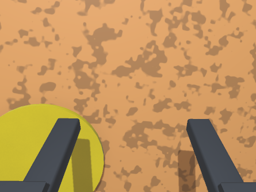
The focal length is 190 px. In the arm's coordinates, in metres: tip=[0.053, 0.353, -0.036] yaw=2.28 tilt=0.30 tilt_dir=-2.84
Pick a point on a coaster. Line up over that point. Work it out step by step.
Coaster: pixel (23, 144)
Going straight down, the gripper lands at: (129, 108)
Error right in the image ≈ -0.076 m
Error up in the image ≈ -0.022 m
Image right, in the arm's axes = (cos(yaw), sin(yaw)) = (cos(2.28), sin(2.28)) = (-0.651, 0.759)
Image up, in the arm's axes = (-sin(yaw), cos(yaw)) = (-0.759, -0.651)
Move = error right · image right + error up · image up = -0.076 · (-0.651, 0.759) + (-0.022) · (-0.759, -0.651) = (0.066, -0.043) m
Target = tip + move = (0.053, 0.353) + (0.066, -0.043) = (0.119, 0.310) m
Length of the move = √(0.066² + (-0.043)²) = 0.079 m
Lined up already (within 0.02 m)? 0.079 ≥ 0.02, so no
